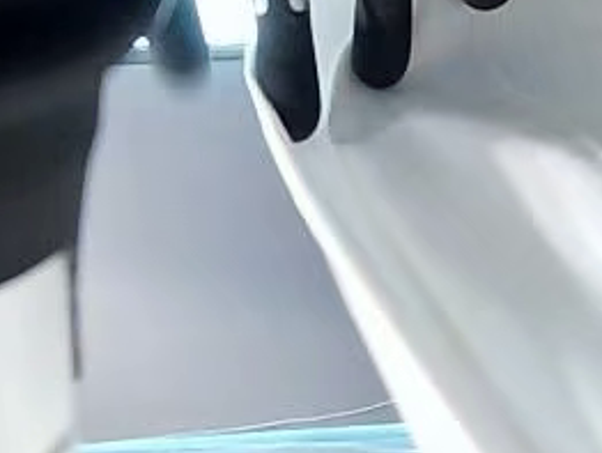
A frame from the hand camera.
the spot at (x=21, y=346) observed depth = 0.087 metres
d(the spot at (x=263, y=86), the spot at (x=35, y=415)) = 0.073 metres
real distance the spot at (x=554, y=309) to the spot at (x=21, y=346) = 0.099 metres
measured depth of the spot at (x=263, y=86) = 0.142 metres
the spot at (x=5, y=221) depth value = 0.076 metres
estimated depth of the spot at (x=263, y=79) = 0.140 metres
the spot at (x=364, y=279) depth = 0.144 metres
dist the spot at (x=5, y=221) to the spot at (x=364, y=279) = 0.081 metres
